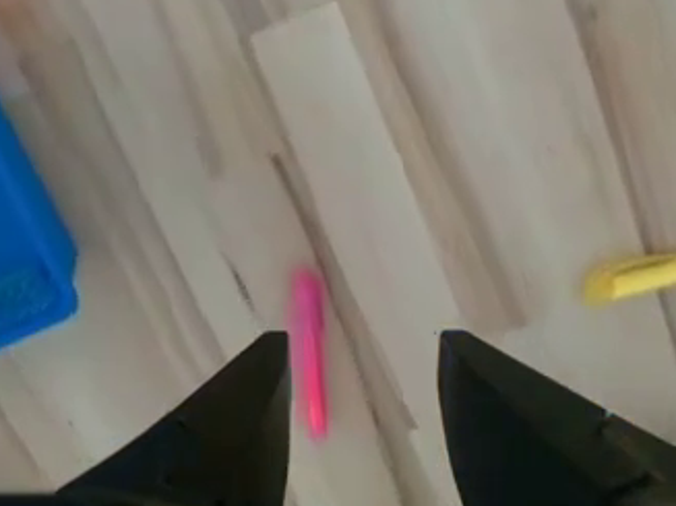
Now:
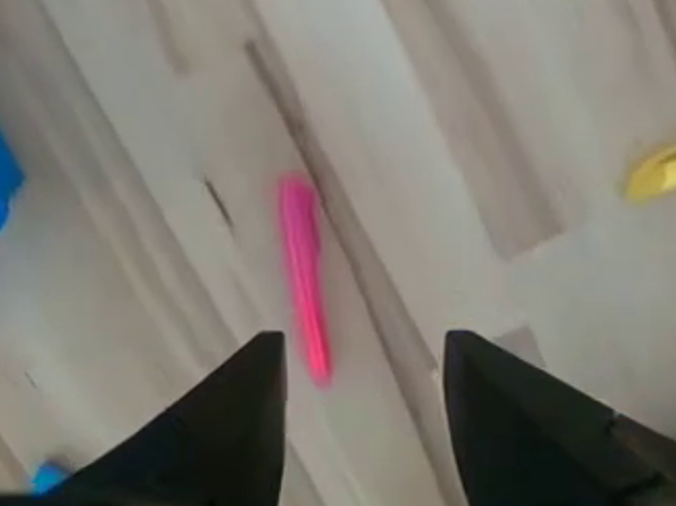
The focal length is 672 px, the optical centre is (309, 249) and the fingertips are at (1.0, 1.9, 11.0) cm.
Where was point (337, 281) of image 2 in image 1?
[336, 356]
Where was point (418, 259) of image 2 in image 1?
[405, 341]
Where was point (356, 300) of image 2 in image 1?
[351, 372]
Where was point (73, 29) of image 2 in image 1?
[129, 138]
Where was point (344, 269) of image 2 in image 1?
[343, 346]
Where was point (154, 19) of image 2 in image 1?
[197, 133]
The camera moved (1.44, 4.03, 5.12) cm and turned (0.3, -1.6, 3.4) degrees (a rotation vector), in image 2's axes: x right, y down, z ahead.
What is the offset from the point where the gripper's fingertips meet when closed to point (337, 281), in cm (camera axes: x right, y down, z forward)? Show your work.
Same point in image 1: (336, 356)
Lens distortion: small
Corrected for the turn = (336, 356) rotated by (-0.3, 1.6, -3.4) degrees = (361, 357)
Shift in y = 357 - 281 = 76 px
Pixels from centre = 357 - 249 = 108 px
Depth = (focal length × move down - pixels from centre × move ahead) / shift = (672 × 4.03 - 108 × 5.12) / 76 = (2708.16 - 552.96) / 76 = 2155.2 / 76 = 28.4 cm
Right of the camera = (x - centre x) × depth / focal length = (337 - 309) × 28.4 / 672 = 1.2 cm
Down from the camera = (y - centre y) × depth / focal length = (281 - 249) × 28.4 / 672 = 1.4 cm
From the fingertips = (right, down, depth) - fingertips = (1.2, 1.4, 28.4) - (1.0, 1.9, 11.0) = (0.2, -0.5, 17.4) cm
Would closing now pinch that exact spot? no
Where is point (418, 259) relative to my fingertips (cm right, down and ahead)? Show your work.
Same point in image 1: (405, 341)
Lens distortion: small
Corrected for the turn = (405, 341) rotated by (-0.3, 1.6, -3.4) degrees = (430, 339)
Shift in y = 339 - 259 = 80 px
Pixels from centre = 339 - 249 = 90 px
Depth = (focal length × move down - pixels from centre × move ahead) / shift = (672 × 4.03 - 90 × 5.12) / 80 = (2708.16 - 460.8) / 80 = 2247.36 / 80 = 28.1 cm
Right of the camera = (x - centre x) × depth / focal length = (418 - 309) × 28.1 / 672 = 4.6 cm
Down from the camera = (y - centre y) × depth / focal length = (259 - 249) × 28.1 / 672 = 0.4 cm
From the fingertips = (right, down, depth) - fingertips = (4.6, 0.4, 28.1) - (1.0, 1.9, 11.0) = (3.6, -1.5, 17.1) cm
Would closing now pinch that exact spot? no
